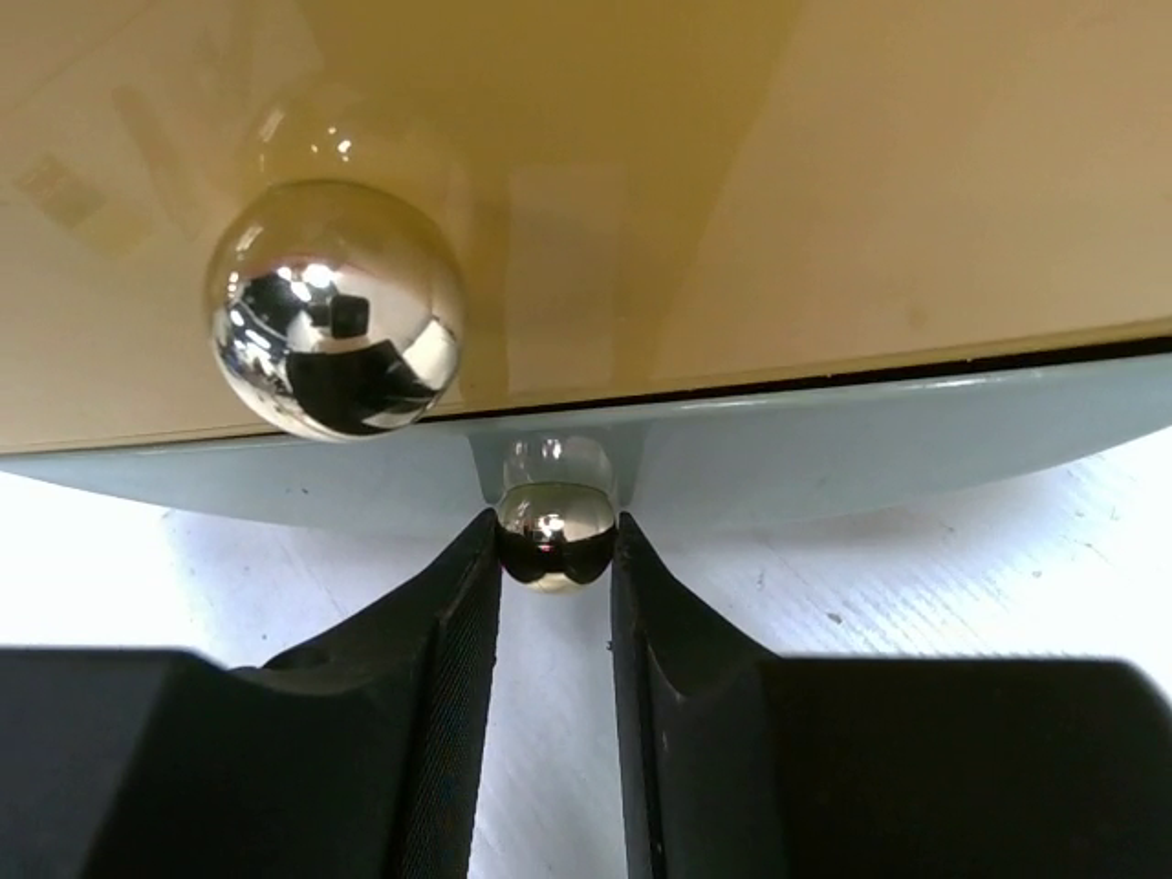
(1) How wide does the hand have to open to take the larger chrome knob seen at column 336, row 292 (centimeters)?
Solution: 2.8 cm.
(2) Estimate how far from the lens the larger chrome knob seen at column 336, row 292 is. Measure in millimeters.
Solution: 76 mm.
